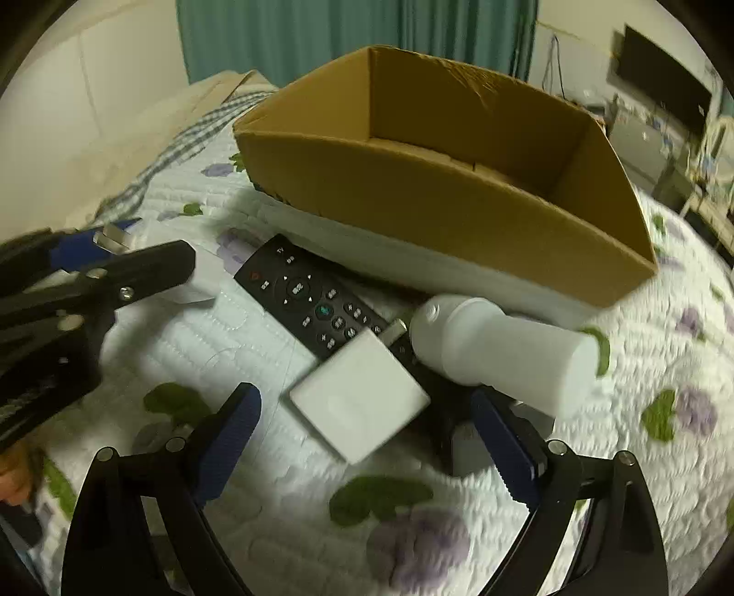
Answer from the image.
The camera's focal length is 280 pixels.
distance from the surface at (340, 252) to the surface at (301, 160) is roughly 6.1 cm
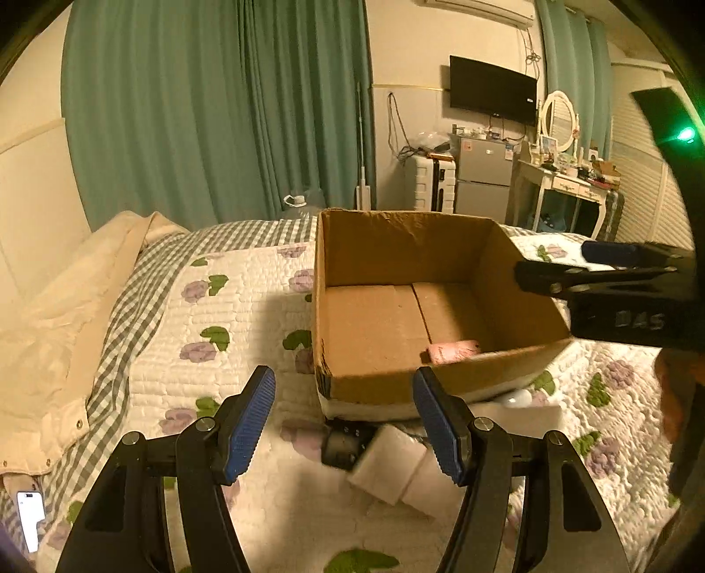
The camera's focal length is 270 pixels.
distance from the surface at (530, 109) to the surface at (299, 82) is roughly 177.8 cm
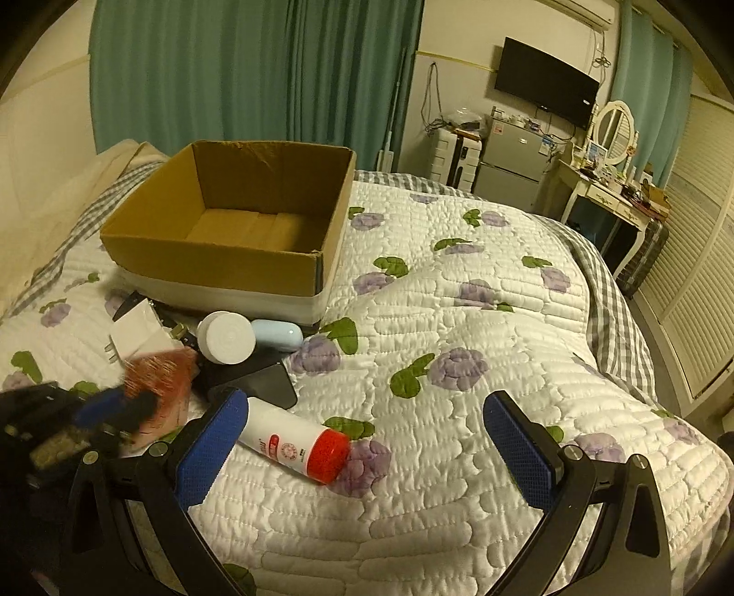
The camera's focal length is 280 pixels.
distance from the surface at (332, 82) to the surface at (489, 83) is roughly 112.8 cm
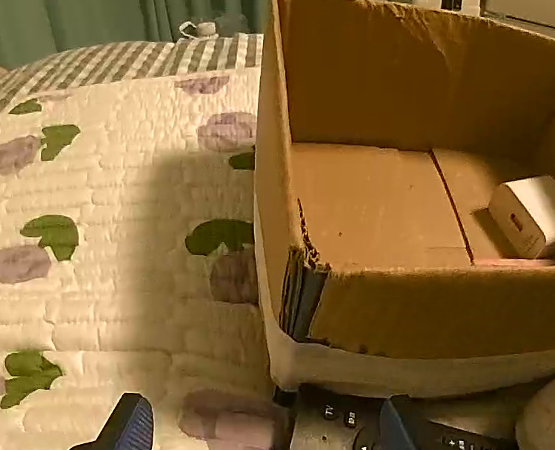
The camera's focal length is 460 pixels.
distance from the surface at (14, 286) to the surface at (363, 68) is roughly 23.8 cm
